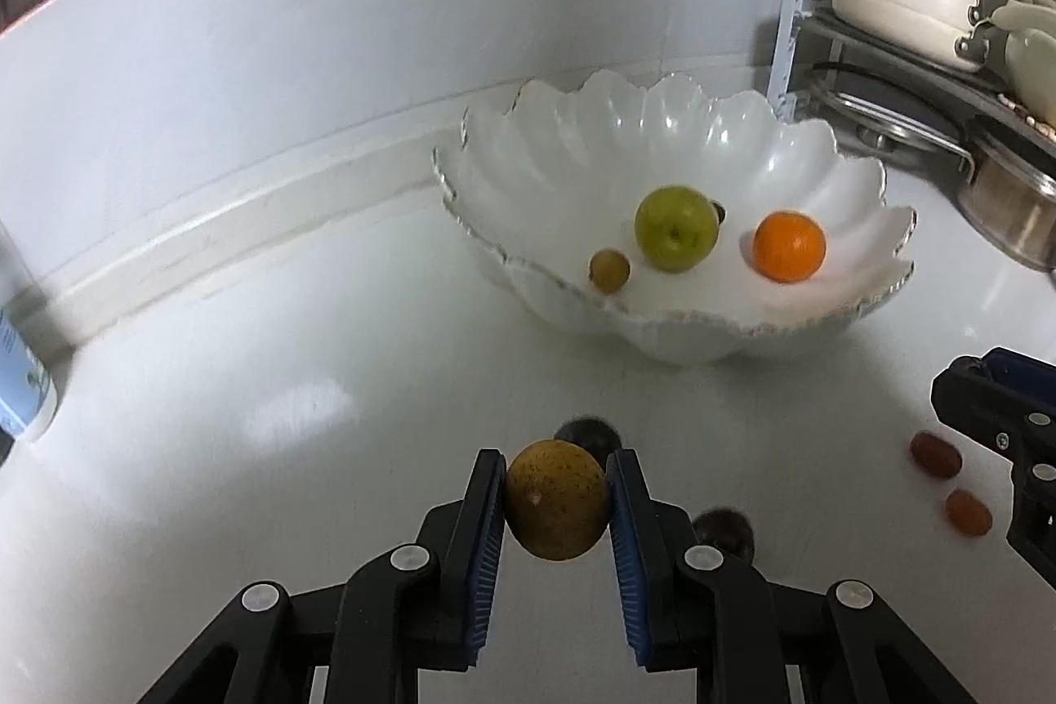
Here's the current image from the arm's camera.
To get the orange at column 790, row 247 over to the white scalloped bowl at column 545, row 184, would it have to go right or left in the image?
left

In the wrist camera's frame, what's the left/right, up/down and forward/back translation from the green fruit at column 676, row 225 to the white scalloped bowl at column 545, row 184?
left: 7.2 centimetres; up: 4.5 centimetres; forward: 7.9 centimetres

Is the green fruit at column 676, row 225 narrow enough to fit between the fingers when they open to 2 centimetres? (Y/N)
N

